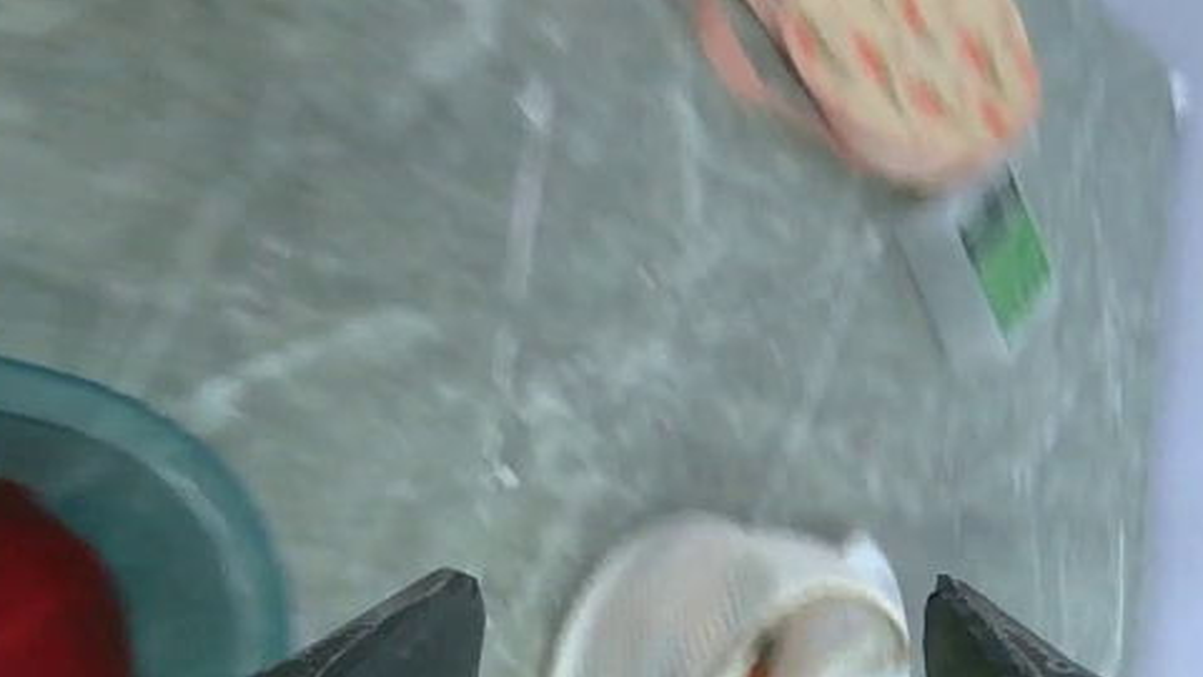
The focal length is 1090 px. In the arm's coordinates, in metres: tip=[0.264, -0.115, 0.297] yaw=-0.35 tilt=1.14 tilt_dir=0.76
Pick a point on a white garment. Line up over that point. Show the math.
White garment: pixel (713, 595)
Where the gripper would land: (191, 558)
Error right in the picture ~ 0.181 m
Error up in the picture ~ -0.014 m
Picture right, in the arm's axes = (cos(yaw), sin(yaw)) = (cos(-0.35), sin(-0.35)) = (0.939, -0.343)
Picture up, in the arm's axes = (-sin(yaw), cos(yaw)) = (0.343, 0.939)
Move = error right * picture right + error up * picture up = 0.181 * (0.939, -0.343) + (-0.014) * (0.343, 0.939) = (0.165, -0.075) m
Target = tip + move = (0.264, -0.115) + (0.165, -0.075) = (0.429, -0.190) m
Distance to move = sqrt(0.165**2 + (-0.075)**2) = 0.181 m
Lined up to begin with (within 0.02 m)? 0.181 >= 0.02, so no
